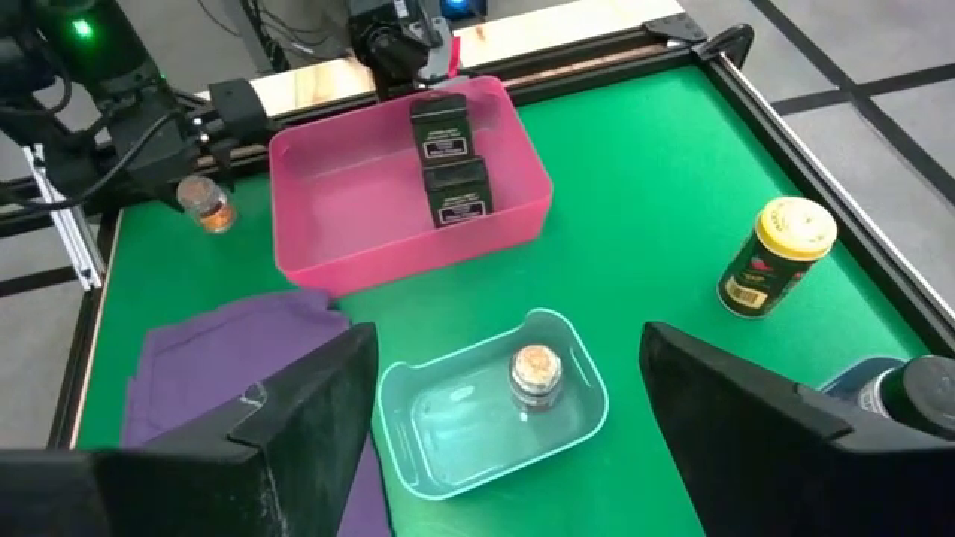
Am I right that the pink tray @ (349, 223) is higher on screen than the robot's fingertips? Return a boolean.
true
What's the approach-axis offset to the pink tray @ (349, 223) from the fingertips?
40.9 centimetres
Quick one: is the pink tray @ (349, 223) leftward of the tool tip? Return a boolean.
true
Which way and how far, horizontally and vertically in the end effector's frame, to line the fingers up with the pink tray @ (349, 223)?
14.7 centimetres left, 8.4 centimetres down
